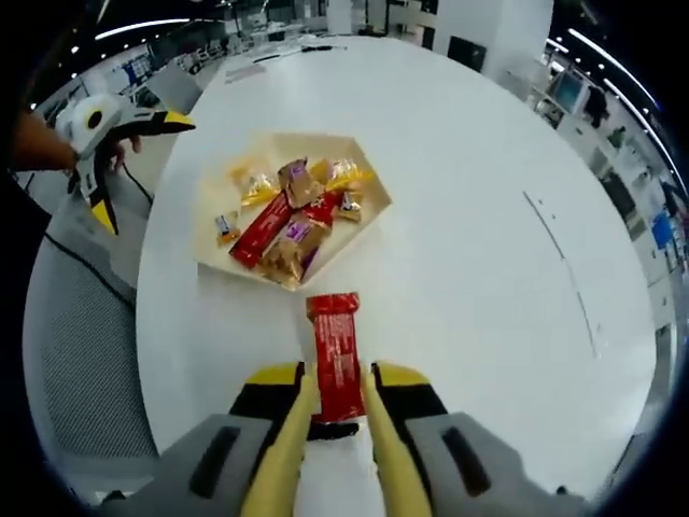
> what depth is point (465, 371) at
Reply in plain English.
The depth of point (465, 371) is 0.165 metres.
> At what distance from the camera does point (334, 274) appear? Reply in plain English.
The depth of point (334, 274) is 0.209 metres.
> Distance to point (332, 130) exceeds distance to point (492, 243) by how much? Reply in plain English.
The depth gap between point (492, 243) and the farther point (332, 130) is 0.094 metres.
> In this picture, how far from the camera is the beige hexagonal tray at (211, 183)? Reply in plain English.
The beige hexagonal tray at (211, 183) appears at a camera distance of 0.233 metres.
